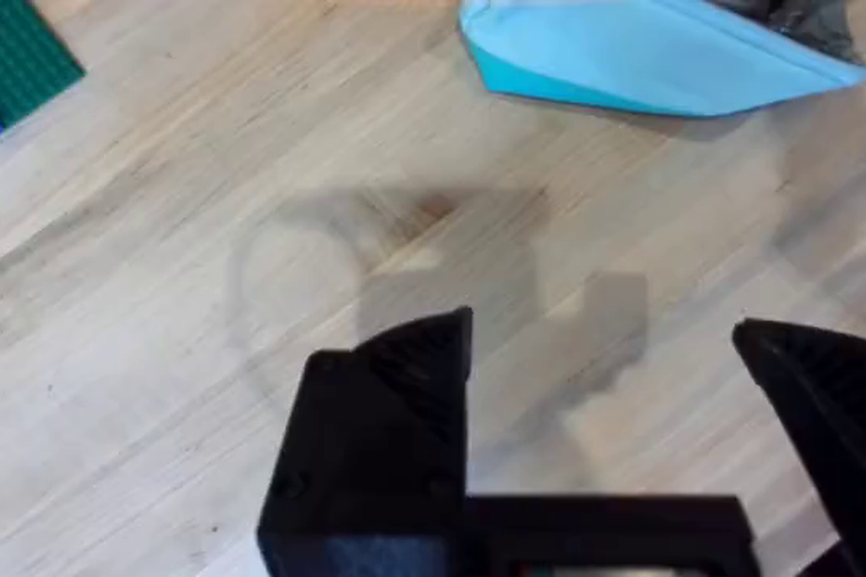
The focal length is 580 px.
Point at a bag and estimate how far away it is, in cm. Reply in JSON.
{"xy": [655, 64], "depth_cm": 34.9}
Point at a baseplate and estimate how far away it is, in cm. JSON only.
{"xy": [12, 64], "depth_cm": 34.9}
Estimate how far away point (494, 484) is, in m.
0.391
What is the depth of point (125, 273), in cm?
36.2
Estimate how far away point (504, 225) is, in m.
0.386
